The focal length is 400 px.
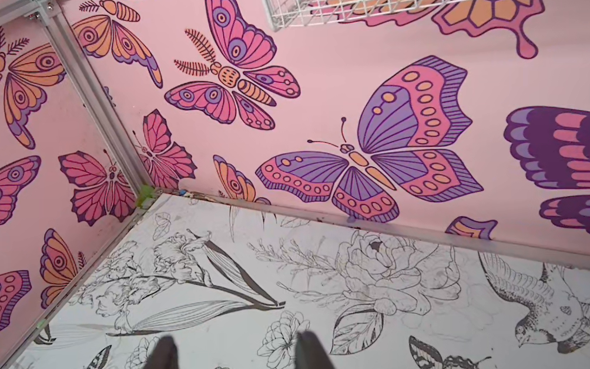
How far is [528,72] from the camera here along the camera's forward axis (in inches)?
15.31

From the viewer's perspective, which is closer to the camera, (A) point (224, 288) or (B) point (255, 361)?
(B) point (255, 361)

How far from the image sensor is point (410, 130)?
0.476 metres

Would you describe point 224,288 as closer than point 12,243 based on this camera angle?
Yes

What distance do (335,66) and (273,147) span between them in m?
0.168

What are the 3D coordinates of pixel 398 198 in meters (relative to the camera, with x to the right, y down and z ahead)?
(0.128, 0.013, 0.549)

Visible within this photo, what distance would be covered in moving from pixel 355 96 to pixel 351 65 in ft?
0.120

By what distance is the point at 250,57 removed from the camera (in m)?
0.501

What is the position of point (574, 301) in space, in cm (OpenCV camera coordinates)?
(25.7, 9.8, 43.6)

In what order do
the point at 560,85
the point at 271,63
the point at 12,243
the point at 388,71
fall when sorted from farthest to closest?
the point at 12,243 → the point at 271,63 → the point at 388,71 → the point at 560,85

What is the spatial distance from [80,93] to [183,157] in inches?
8.67

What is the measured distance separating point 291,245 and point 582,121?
0.343 meters

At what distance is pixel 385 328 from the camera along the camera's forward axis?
1.496 ft

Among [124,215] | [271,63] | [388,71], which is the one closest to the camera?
[388,71]

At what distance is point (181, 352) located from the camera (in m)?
0.489

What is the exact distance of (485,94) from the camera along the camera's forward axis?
1.365 ft

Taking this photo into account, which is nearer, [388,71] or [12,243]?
[388,71]

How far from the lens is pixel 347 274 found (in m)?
0.516

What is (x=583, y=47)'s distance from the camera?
0.361 metres

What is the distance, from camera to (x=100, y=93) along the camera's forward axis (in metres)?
0.675

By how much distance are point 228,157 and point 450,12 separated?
386 millimetres

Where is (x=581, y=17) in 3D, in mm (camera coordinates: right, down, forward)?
(228, -128, 346)

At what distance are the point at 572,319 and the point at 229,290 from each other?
358 mm
